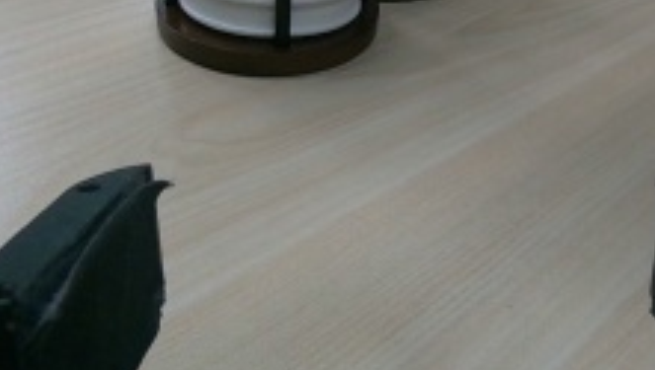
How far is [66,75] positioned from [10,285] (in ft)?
0.741

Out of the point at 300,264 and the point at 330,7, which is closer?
the point at 300,264

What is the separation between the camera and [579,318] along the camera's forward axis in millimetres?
188

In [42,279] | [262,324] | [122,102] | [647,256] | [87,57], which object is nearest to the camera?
[42,279]

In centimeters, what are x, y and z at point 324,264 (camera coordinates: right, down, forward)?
(-0.1, 2.4, 19.9)

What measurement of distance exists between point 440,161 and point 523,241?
0.151 feet

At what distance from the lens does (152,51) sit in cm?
29.2

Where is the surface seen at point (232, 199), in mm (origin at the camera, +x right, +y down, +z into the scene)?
(-32, 5, 219)

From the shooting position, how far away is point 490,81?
0.288 metres

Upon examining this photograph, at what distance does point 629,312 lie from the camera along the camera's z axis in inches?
7.50

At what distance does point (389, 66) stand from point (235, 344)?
16.0cm

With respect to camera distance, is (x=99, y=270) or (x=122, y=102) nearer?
(x=99, y=270)

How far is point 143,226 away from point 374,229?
12.6cm

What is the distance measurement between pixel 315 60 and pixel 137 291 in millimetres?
202

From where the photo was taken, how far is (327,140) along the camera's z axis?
0.247 metres

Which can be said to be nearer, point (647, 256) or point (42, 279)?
point (42, 279)

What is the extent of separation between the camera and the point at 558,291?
19.5 cm

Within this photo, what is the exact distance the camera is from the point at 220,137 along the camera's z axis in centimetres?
24.5

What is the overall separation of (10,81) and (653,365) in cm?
25.6

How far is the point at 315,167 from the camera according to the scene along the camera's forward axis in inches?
9.25

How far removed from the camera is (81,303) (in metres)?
0.075

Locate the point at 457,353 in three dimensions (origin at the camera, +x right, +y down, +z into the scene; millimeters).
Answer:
(36, 46, 177)

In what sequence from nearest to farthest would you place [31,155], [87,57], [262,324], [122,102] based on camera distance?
[262,324], [31,155], [122,102], [87,57]
